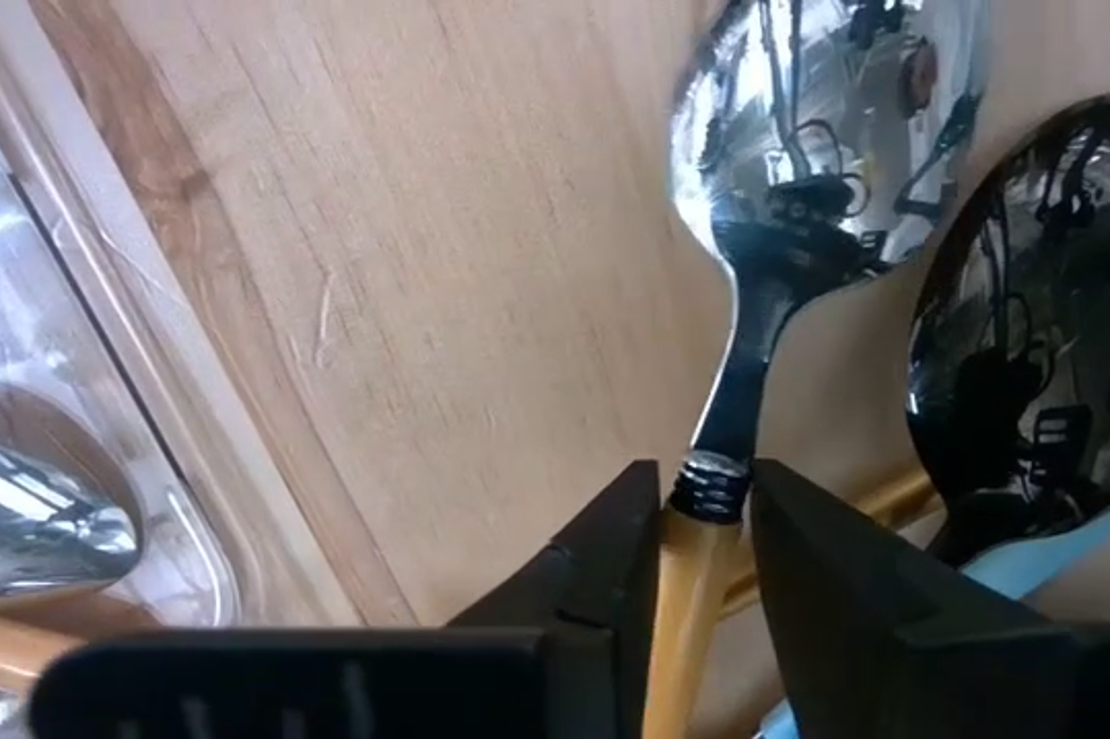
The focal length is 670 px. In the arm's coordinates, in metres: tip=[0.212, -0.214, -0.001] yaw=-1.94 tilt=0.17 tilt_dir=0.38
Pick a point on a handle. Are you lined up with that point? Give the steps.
Handle: pixel (23, 647)
Going straight down, the gripper lands at: (710, 492)
Offset right in the picture ≈ -0.140 m
Offset up in the picture ≈ -0.041 m
Picture right, in the arm's axes = (cos(yaw), sin(yaw)) = (cos(-1.94), sin(-1.94)) = (-0.361, -0.933)
Picture up, in the arm's axes = (-sin(yaw), cos(yaw)) = (0.933, -0.361)
Move = offset right * picture right + offset up * picture up = -0.140 * (-0.361, -0.933) + (-0.041) * (0.933, -0.361) = (0.012, 0.145) m
New position = tip + move = (0.212, -0.214) + (0.012, 0.145) = (0.224, -0.069) m
Distance to move = sqrt(0.012^2 + 0.145^2) = 0.145 m
Lined up (within 0.02 m)? 0.145 >= 0.02, so no
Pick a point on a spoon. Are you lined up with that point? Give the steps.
Spoon: pixel (1063, 338)
Going straight down, the gripper lands at: (710, 492)
Offset right in the picture ≈ 0.052 m
Offset up in the picture ≈ 0.027 m
Picture right, in the arm's axes = (cos(yaw), sin(yaw)) = (cos(-1.94), sin(-1.94)) = (-0.361, -0.933)
Picture up, in the arm's axes = (-sin(yaw), cos(yaw)) = (0.933, -0.361)
Move = offset right * picture right + offset up * picture up = 0.052 * (-0.361, -0.933) + 0.027 * (0.933, -0.361) = (0.006, -0.058) m
New position = tip + move = (0.212, -0.214) + (0.006, -0.058) = (0.218, -0.272) m
Distance to move = sqrt(0.006^2 + (-0.058)^2) = 0.058 m
Lined up (within 0.02 m)? 0.058 >= 0.02, so no
